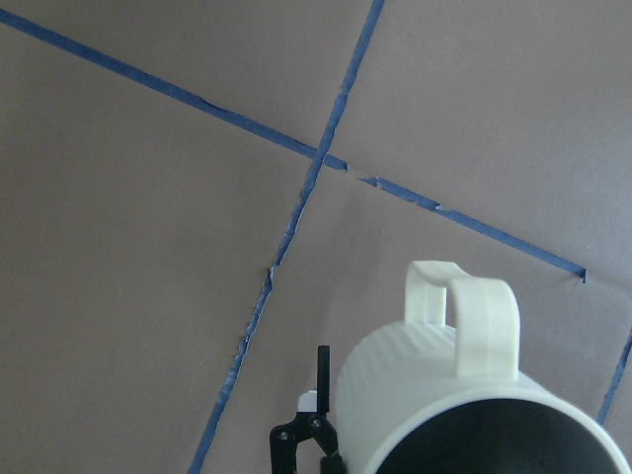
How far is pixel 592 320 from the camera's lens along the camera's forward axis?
48.3 cm

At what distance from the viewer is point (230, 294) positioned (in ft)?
1.304

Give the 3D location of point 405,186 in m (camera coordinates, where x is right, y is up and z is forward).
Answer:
(0.082, 0.050, 0.426)

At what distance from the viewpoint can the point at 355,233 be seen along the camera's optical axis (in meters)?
0.418

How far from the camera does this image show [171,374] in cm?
39.1

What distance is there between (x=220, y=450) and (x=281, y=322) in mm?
125

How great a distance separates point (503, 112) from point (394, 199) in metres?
0.139

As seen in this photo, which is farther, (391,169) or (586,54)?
(586,54)

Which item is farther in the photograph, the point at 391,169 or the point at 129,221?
the point at 391,169

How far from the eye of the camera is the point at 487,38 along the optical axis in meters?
0.432

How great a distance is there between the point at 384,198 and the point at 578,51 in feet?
0.822

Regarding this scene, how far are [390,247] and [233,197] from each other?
150 millimetres

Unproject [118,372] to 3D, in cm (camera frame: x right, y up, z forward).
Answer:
(-16.4, -11.1, 38.2)

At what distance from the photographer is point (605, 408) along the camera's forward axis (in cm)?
49.5

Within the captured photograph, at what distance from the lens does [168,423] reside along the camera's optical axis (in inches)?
15.49

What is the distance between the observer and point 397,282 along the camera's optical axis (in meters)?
0.431

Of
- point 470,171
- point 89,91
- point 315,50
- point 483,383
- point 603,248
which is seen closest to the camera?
point 483,383

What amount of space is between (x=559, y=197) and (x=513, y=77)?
0.418ft

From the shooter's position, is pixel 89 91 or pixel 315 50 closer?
pixel 89 91

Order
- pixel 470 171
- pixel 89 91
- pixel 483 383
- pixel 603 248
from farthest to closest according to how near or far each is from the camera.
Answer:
pixel 603 248 > pixel 470 171 > pixel 89 91 > pixel 483 383

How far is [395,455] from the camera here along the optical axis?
0.197 m

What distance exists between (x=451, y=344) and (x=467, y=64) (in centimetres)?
32.6

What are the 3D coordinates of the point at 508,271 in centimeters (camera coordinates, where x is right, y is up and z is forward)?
(19.0, -3.1, 45.6)
